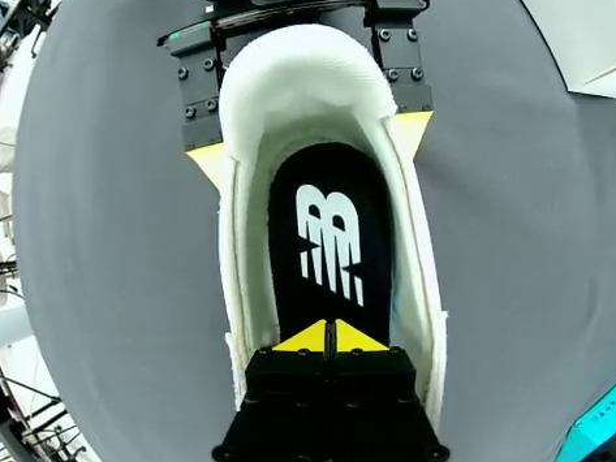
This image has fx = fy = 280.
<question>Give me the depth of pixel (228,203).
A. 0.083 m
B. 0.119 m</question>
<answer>A.</answer>
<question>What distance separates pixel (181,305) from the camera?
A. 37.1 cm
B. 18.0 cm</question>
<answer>B.</answer>
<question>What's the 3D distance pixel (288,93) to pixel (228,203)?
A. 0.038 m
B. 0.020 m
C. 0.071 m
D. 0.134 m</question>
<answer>A.</answer>
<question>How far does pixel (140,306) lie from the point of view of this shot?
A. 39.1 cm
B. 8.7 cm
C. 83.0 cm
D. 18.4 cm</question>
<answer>D.</answer>
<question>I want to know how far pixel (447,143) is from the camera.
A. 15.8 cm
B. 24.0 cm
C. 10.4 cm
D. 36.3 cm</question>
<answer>A.</answer>
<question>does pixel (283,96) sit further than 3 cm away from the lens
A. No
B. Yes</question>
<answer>B.</answer>
